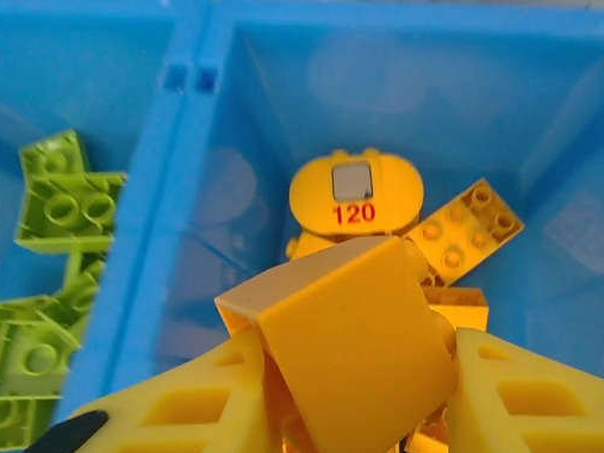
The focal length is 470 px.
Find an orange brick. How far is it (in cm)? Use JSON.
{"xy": [344, 354], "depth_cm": 7.5}
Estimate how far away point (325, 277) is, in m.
0.076
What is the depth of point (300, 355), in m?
0.073
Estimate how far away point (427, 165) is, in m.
0.243
